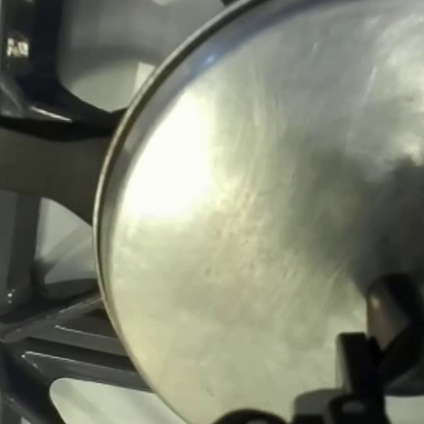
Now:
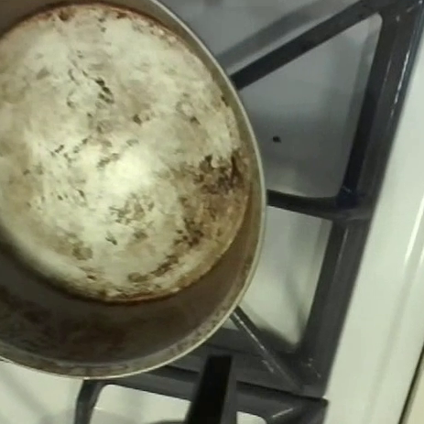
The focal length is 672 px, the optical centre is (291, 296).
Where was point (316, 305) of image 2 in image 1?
out of view
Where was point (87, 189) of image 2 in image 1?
hidden
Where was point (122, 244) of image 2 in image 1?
hidden
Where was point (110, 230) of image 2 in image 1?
hidden
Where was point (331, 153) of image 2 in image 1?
out of view
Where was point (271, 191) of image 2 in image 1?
out of view
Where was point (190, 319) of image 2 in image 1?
out of view
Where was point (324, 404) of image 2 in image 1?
out of view
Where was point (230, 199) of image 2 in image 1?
out of view
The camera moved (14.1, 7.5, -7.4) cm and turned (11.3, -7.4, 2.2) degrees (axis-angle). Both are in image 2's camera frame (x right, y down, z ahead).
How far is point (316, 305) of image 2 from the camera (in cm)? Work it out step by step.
Match in image 1: out of view, so can't triangulate
Estimated depth ≈ 37.3 cm
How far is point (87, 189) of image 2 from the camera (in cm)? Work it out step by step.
Match in image 1: hidden, so can't triangulate
Estimated depth ≈ 31.3 cm
